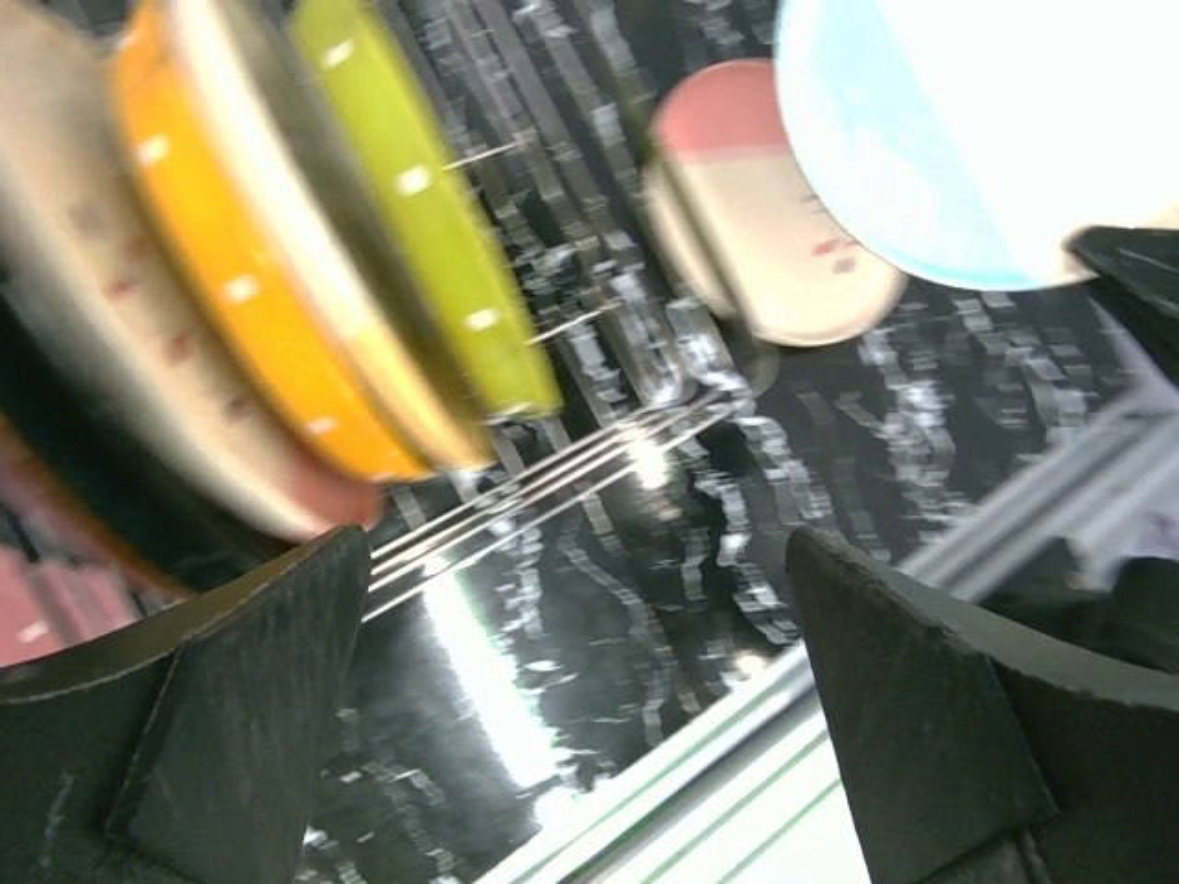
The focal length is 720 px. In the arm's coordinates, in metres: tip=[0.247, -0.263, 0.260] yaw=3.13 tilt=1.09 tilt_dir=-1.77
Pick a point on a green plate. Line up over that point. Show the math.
Green plate: at (431, 216)
Where the gripper would land: (420, 567)
Gap right in the image ≈ -0.027 m
Gap up in the image ≈ 0.103 m
Image right, in the arm's axes = (cos(yaw), sin(yaw)) = (cos(3.13), sin(3.13)) = (-1.000, 0.012)
Image up, in the arm's axes = (-sin(yaw), cos(yaw)) = (-0.012, -1.000)
Move = gap right * image right + gap up * image up = -0.027 * (-1.000, 0.012) + 0.103 * (-0.012, -1.000) = (0.026, -0.103) m
New position = tip + move = (0.247, -0.263) + (0.026, -0.103) = (0.273, -0.366) m
Length of the move = sqrt(0.026^2 + (-0.103)^2) = 0.106 m
Lined up before the move (within 0.02 m)? 0.106 >= 0.02, so no
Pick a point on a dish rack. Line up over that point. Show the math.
Dish rack: at (542, 109)
Where the gripper would land: (420, 567)
Gap right in the image ≈ 0.059 m
Gap up in the image ≈ 0.289 m
Image right, in the arm's axes = (cos(yaw), sin(yaw)) = (cos(3.13), sin(3.13)) = (-1.000, 0.012)
Image up, in the arm's axes = (-sin(yaw), cos(yaw)) = (-0.012, -1.000)
Move = gap right * image right + gap up * image up = 0.059 * (-1.000, 0.012) + 0.289 * (-0.012, -1.000) = (-0.062, -0.288) m
New position = tip + move = (0.247, -0.263) + (-0.062, -0.288) = (0.185, -0.551) m
Length of the move = sqrt((-0.062)^2 + (-0.288)^2) = 0.295 m
Lined up before the move (within 0.02 m)? 0.295 >= 0.02, so no
